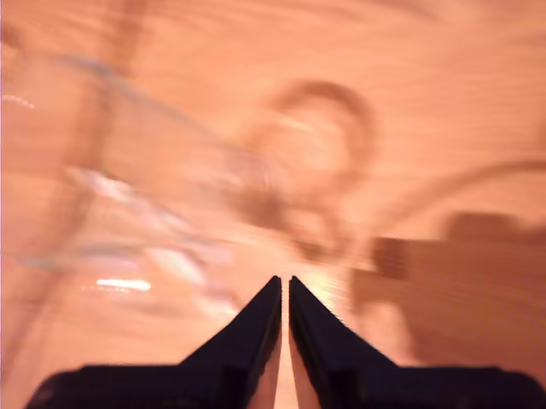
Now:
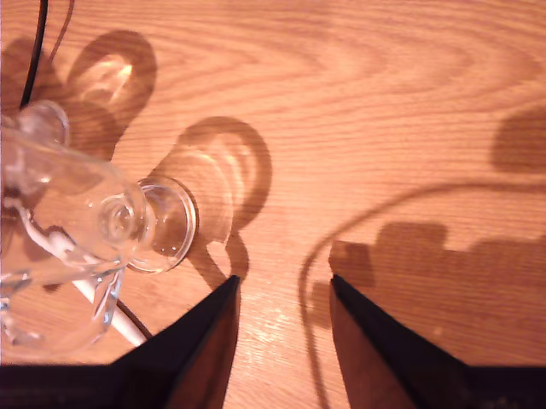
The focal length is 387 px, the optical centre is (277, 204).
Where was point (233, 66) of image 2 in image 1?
[331, 27]
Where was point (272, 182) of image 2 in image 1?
[380, 150]
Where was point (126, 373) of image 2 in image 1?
on the gripper
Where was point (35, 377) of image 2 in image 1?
on the gripper
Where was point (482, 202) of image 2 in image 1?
out of view
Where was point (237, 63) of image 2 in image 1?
[336, 22]
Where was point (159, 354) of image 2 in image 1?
on the gripper
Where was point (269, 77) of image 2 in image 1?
[373, 34]
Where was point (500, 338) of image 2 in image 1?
out of view
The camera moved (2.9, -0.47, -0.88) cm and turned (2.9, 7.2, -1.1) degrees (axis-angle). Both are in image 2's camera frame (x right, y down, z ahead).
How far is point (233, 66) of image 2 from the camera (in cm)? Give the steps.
In image 1: (331, 27)
Lens distortion: small
With the camera's turn undone = (331, 27) rotated by (-2.9, -7.2, 1.1) degrees = (284, 52)
Shift in x = 284 - 233 = 51 px
Pixels from centre = 284 - 277 = 7 px
Depth = (focal length * move right - pixels from centre * move ahead) / shift = (387 * 2.9 - 7 * (-0.88)) / 51 = (1122.3 - (-6.16)) / 51 = 1128.46 / 51 = 22.1 cm
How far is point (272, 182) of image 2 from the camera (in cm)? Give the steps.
In image 1: (380, 150)
Lens distortion: small
With the camera's turn undone = (380, 150) rotated by (-2.9, -7.2, 1.1) degrees = (330, 172)
Shift in x = 330 - 272 = 58 px
Pixels from centre = 330 - 277 = 53 px
Depth = (focal length * move right - pixels from centre * move ahead) / shift = (387 * 2.9 - 53 * (-0.88)) / 58 = (1122.3 - (-46.64)) / 58 = 1168.94 / 58 = 20.2 cm
